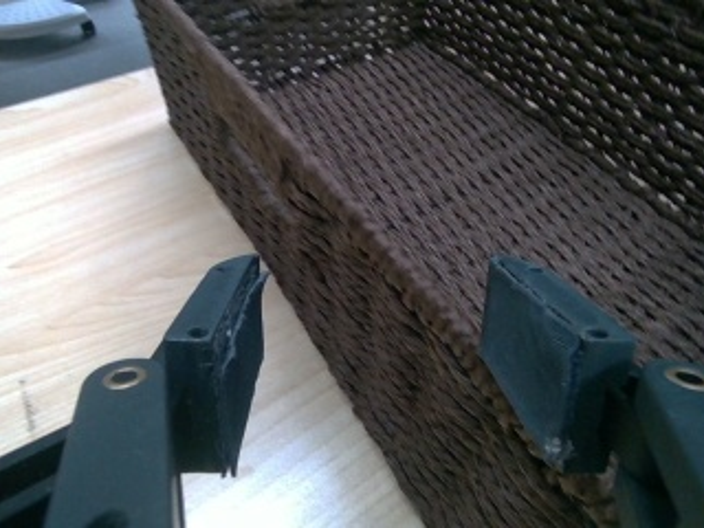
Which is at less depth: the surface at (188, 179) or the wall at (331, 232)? The wall at (331, 232)
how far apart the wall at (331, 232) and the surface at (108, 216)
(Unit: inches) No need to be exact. 8 inches
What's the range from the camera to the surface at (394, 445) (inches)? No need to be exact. 8 inches
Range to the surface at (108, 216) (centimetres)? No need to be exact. 30 centimetres
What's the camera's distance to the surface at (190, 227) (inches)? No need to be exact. 12 inches
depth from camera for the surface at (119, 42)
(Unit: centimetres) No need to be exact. 159 centimetres
